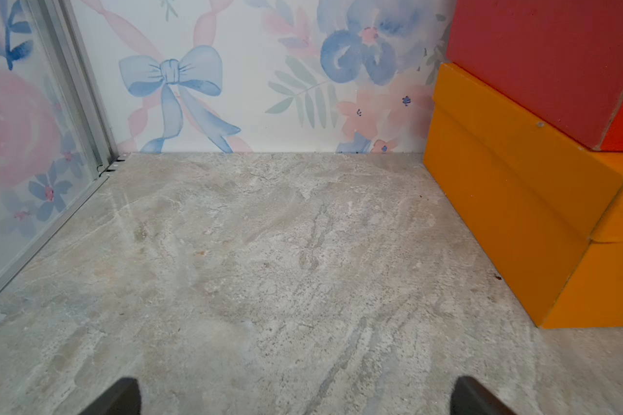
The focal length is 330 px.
Input: Is the bottom orange box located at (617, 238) positioned less than 38 centimeters from the arm's fingertips? Answer yes or no.
Output: Yes
